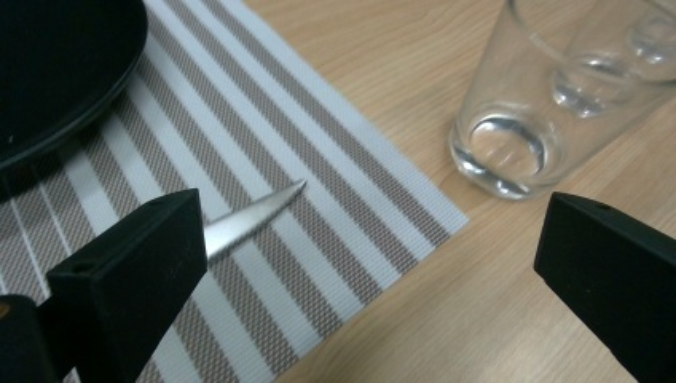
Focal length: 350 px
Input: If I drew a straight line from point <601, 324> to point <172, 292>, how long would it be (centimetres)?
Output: roughly 9.2 cm
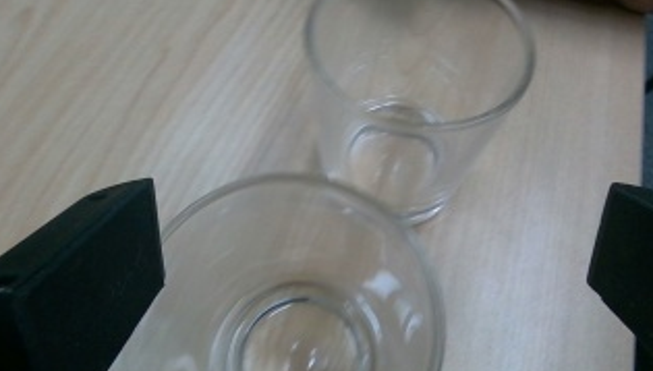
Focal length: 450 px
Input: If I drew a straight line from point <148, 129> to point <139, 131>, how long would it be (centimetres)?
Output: roughly 0.4 cm
